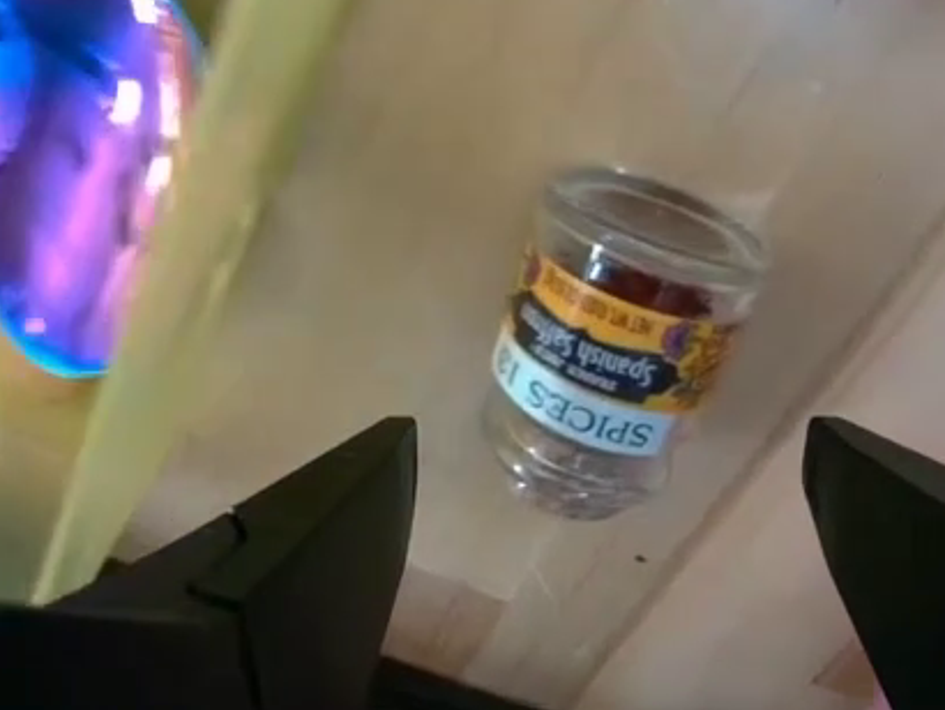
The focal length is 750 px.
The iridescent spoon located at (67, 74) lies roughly 0.098 m from the fingertips.
